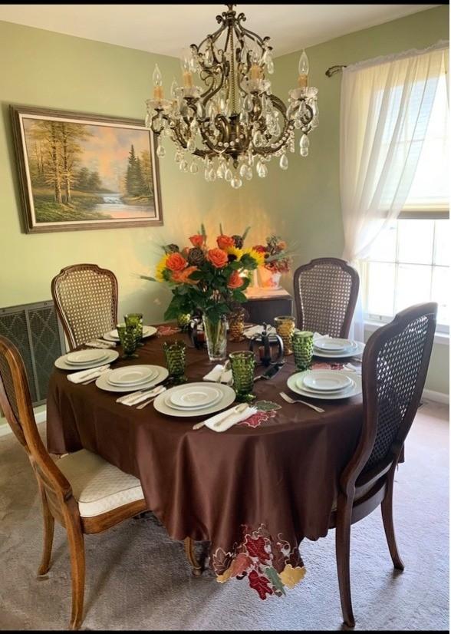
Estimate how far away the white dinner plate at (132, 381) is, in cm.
181.0
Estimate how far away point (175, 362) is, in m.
1.859
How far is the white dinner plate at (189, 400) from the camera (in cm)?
161.5
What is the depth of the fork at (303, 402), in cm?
163.5
